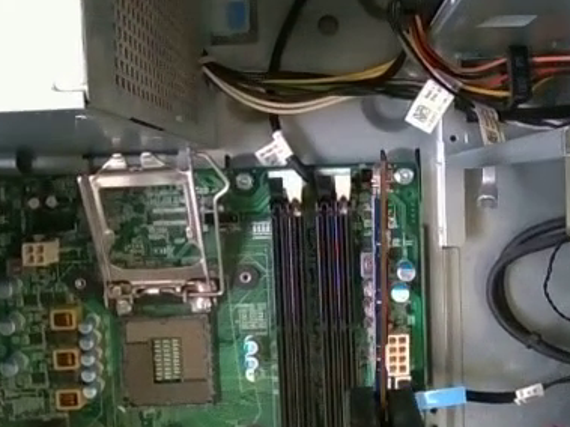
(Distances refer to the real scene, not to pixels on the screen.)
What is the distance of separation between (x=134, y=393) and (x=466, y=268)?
0.17 m

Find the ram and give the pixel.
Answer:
[381,233]

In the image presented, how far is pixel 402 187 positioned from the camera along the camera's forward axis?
266mm

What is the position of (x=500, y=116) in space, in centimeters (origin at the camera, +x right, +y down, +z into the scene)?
(8.9, -4.0, 24.0)

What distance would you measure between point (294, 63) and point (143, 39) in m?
0.12

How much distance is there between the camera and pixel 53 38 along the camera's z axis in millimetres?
129

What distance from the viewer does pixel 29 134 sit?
0.607ft

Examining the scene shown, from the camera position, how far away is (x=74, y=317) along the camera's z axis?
0.27m

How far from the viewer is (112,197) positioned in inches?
10.77

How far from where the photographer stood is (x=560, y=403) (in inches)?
10.94

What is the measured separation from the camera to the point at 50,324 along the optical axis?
27.5 centimetres

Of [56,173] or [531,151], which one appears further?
[56,173]

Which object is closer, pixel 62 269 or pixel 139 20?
pixel 139 20

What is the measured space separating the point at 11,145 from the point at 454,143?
18.2 centimetres

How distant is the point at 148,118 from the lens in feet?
0.57

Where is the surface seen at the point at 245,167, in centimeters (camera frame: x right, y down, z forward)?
(-1.7, -2.1, 27.0)
